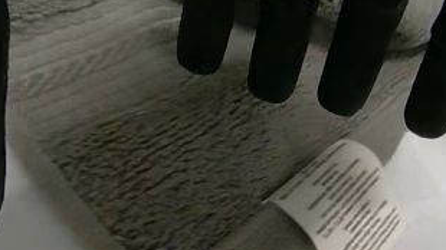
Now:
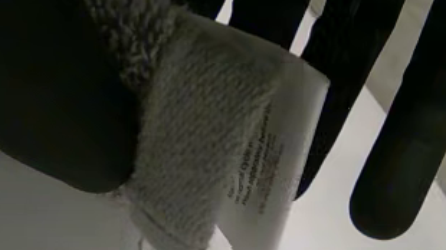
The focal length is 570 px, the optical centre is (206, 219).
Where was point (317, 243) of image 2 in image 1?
out of view
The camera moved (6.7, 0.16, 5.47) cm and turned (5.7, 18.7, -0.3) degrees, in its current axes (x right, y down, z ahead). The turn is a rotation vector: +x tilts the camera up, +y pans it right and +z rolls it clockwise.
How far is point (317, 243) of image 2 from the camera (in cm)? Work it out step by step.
Match in image 1: out of view, so can't triangulate
Estimated depth: about 31.7 cm
